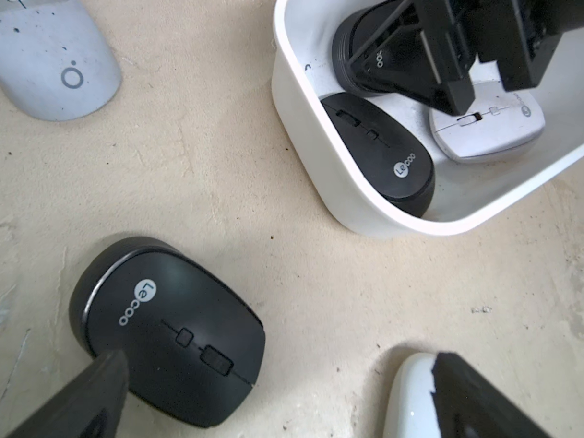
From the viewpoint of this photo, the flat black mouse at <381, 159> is 0.194 m away.
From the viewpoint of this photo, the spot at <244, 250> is 0.192 m away.
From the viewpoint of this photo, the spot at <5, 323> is 0.155 m away.
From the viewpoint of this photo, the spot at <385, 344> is 0.200 m away.
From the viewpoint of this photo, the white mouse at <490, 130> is 0.231 m away.
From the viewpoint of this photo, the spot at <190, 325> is 0.150 m away.
